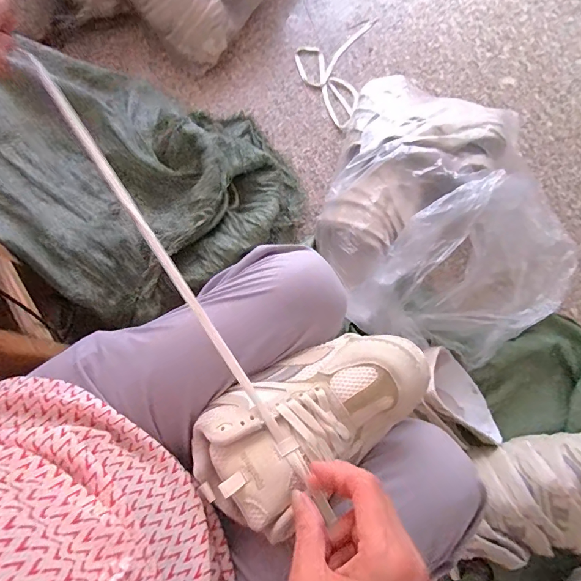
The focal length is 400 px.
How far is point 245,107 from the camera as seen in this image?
938mm

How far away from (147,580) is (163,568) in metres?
0.024

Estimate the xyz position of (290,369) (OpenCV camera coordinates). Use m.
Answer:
(0.000, 0.072, 0.368)

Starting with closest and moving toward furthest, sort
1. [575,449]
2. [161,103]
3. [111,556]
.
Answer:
1. [111,556]
2. [575,449]
3. [161,103]

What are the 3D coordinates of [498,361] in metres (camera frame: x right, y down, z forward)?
(0.395, 0.136, 0.764)

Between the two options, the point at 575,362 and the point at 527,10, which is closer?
the point at 575,362

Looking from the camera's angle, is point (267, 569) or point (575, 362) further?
point (575, 362)

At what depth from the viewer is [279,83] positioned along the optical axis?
0.964m

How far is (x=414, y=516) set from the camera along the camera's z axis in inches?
13.18

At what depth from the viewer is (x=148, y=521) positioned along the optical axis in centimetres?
31.0

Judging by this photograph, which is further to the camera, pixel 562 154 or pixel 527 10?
pixel 527 10

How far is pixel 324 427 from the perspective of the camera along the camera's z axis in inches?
13.08

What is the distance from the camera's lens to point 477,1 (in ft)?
3.335

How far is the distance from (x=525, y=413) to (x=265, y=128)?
2.641 feet

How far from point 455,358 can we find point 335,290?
1.537 feet

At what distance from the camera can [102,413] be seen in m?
0.343

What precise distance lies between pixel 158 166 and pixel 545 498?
891 mm

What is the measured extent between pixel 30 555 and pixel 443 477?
303 mm

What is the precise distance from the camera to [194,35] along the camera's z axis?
0.888m

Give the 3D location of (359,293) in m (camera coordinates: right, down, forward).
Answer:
(0.120, 0.006, 0.701)

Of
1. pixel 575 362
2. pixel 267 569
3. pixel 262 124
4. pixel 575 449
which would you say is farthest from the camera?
pixel 262 124

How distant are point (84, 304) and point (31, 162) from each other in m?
0.274

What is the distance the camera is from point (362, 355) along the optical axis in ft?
1.152
